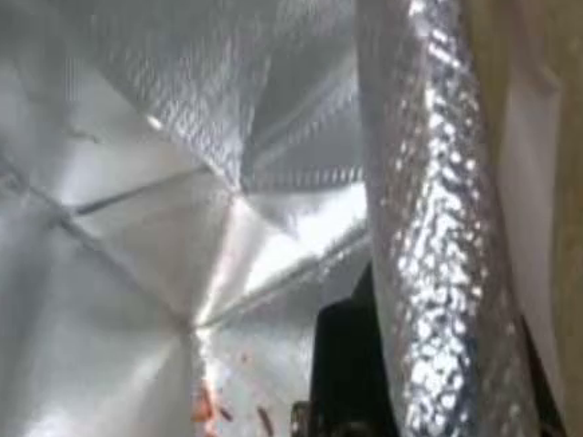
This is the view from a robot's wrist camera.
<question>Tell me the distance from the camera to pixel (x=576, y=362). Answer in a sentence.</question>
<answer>I'd say 19.1 inches.</answer>
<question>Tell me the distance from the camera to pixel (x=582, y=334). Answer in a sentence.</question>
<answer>I'd say 19.4 inches.</answer>
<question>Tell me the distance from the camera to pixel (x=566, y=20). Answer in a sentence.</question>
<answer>I'd say 25.6 inches.</answer>
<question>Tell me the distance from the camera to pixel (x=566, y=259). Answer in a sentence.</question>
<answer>I'd say 20.7 inches.</answer>
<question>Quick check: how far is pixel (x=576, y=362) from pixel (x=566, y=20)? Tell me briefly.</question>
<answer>Close to 11.6 inches.</answer>
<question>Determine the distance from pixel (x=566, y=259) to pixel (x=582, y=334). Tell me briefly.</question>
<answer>About 2.1 inches, straight-line.</answer>
